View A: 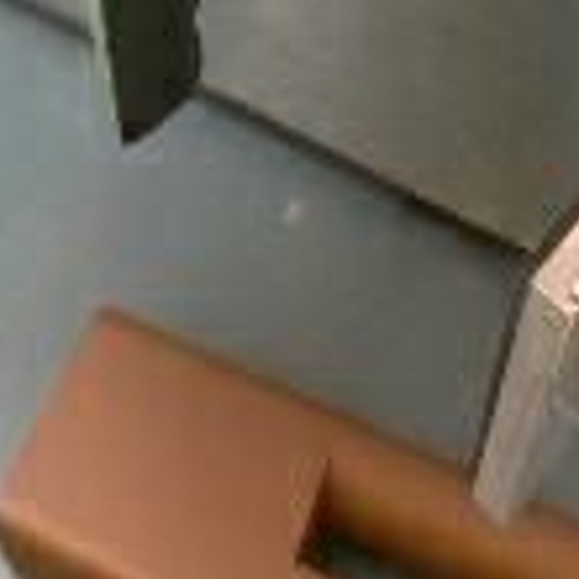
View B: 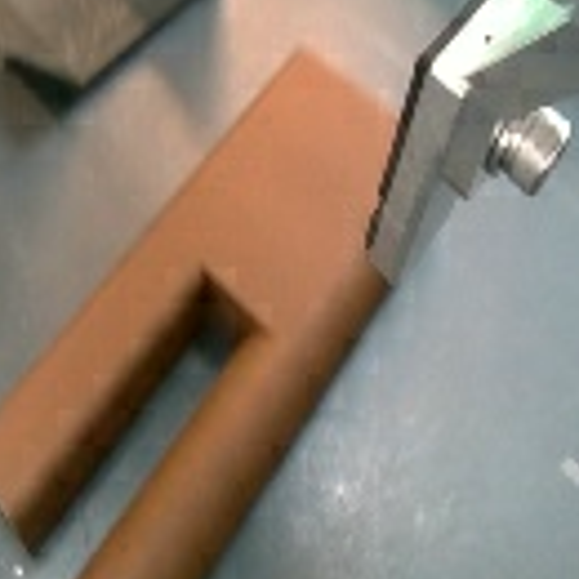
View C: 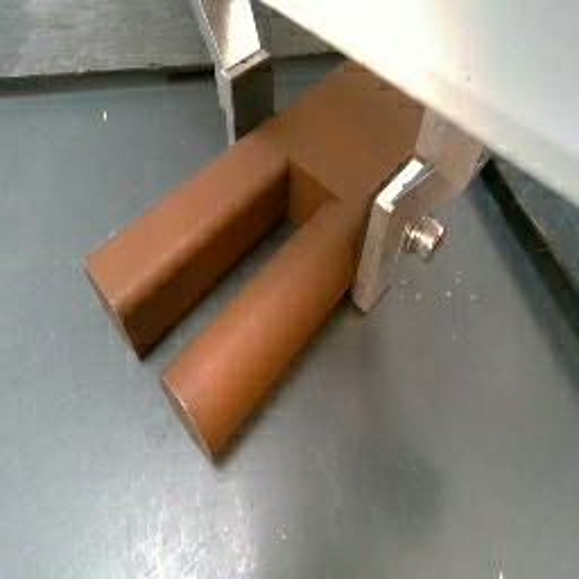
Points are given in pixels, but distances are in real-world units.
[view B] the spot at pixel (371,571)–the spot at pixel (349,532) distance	1.0 centimetres
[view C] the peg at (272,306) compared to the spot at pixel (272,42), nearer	the peg at (272,306)
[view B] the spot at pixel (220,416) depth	18.9 centimetres
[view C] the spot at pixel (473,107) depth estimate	6.2 centimetres
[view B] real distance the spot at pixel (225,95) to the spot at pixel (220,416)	11.1 centimetres
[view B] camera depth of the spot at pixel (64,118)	25.3 centimetres
